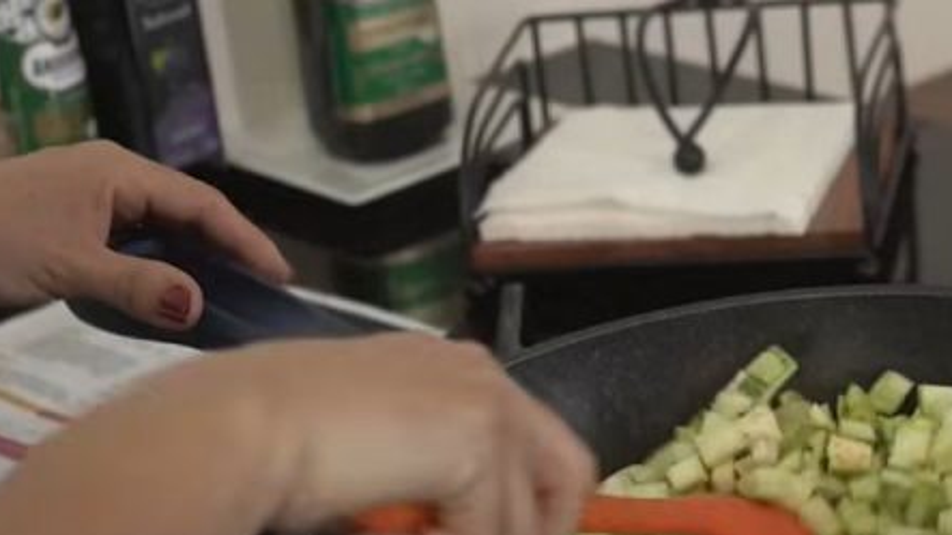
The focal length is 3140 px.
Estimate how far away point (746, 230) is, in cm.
115.8
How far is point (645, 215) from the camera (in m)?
1.169
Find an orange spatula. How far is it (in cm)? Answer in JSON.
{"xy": [673, 521], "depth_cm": 92.5}
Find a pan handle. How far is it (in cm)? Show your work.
Position in the image: (237, 304)
Opposite edges: (74, 299), (430, 329)
Size in the image = sqrt((430 - 74)**2 + (329 - 299)**2) = 357 px
True size ~ 10.7 cm
Depth = focal length * true size / size in the image = 3140 * 10.7 / 357 = 94.1 cm
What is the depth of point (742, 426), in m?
0.974
